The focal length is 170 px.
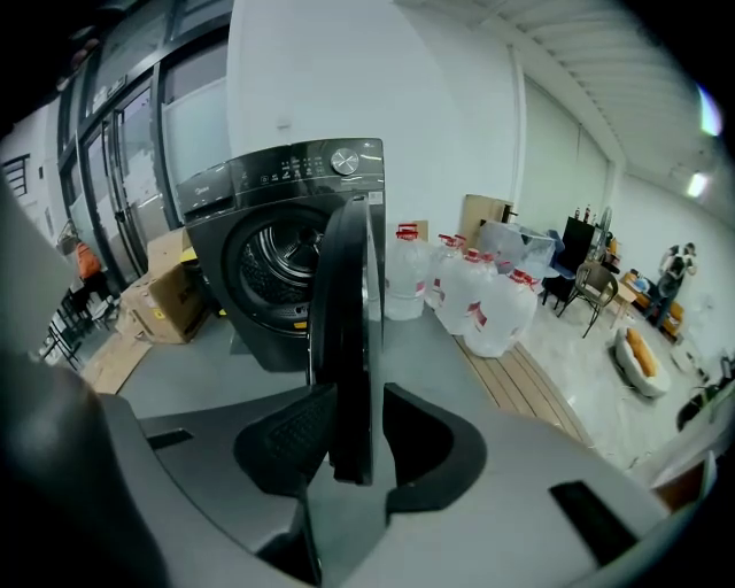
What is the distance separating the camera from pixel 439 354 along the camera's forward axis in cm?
79.9

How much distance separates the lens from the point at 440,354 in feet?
2.62

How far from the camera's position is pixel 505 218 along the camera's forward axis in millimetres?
1192

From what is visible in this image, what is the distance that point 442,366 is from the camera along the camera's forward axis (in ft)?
2.44

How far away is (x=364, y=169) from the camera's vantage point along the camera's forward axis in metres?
0.36

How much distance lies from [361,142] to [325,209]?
18.2cm

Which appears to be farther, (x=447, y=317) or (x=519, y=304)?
(x=447, y=317)

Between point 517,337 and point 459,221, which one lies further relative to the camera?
point 459,221

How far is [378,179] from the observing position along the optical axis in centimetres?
37.9

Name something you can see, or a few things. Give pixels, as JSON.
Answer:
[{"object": "black washing machine", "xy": [287, 248]}, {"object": "tall glass wall", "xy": [125, 151]}, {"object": "bare grey floor", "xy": [185, 361]}]

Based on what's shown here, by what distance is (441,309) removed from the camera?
3.183 feet

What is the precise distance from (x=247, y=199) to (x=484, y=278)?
999 millimetres

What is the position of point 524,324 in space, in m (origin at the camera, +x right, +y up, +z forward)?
(0.781, -0.128, 0.657)

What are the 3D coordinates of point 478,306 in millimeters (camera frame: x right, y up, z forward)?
(616, -43, 829)

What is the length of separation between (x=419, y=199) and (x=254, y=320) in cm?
127.7

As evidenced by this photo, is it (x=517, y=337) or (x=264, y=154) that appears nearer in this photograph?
(x=264, y=154)

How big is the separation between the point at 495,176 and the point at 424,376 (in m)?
1.65

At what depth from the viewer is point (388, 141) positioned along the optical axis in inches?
34.95
